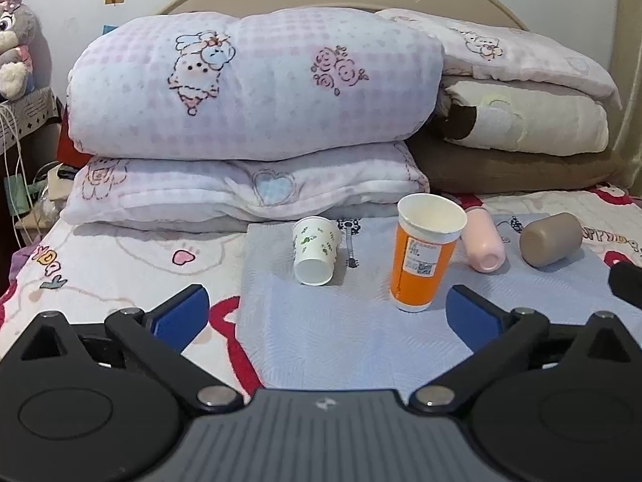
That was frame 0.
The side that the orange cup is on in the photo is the right.
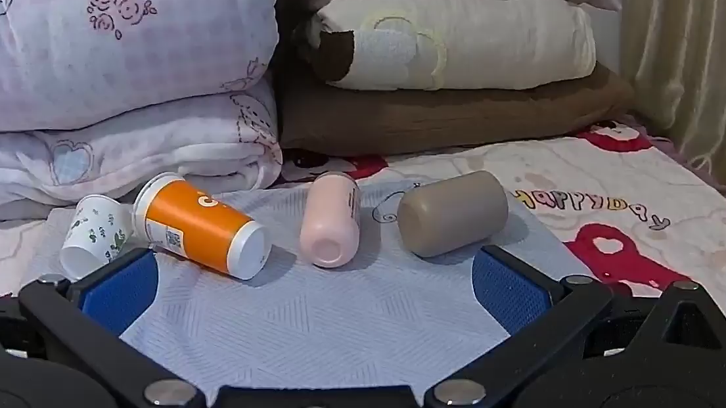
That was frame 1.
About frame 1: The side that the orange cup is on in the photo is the left.
